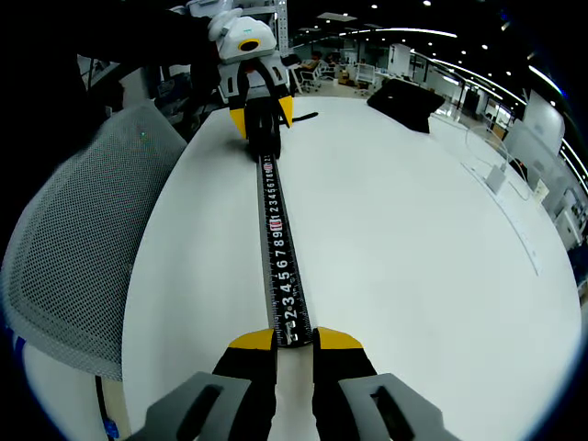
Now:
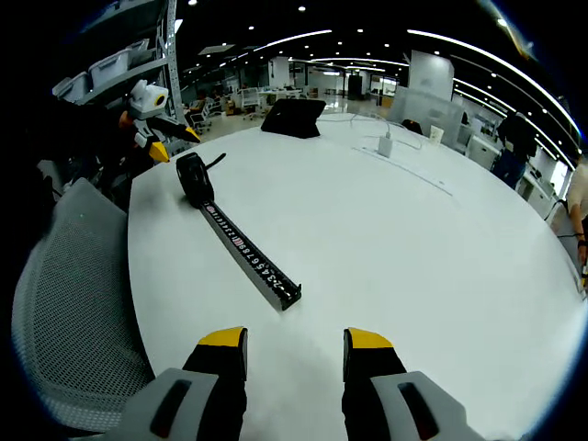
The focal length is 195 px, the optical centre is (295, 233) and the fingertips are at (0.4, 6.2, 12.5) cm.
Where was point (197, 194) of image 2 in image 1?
[259, 145]
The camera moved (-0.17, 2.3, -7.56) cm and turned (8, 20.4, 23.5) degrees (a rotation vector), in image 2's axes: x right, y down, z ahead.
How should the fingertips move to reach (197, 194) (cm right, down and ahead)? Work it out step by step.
Match in image 1: (259, 145)
Lens distortion: too large to triangulate
Depth by eye ~ 29.3 cm
Right of the camera ~ -16.4 cm
Down from the camera ~ -6.5 cm
Offset = (right, down, depth) - fingertips = (-16.4, -6.5, 29.3) - (0.4, 6.2, 12.5) = (-16.8, -12.7, 16.8) cm
Between the fingers? no
